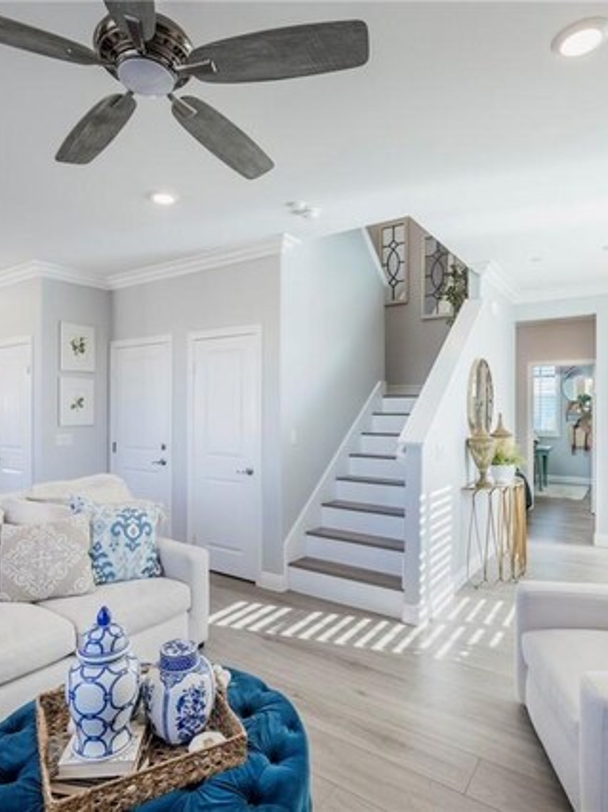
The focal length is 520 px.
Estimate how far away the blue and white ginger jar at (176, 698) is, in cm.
135.5
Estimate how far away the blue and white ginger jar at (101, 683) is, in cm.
128.4
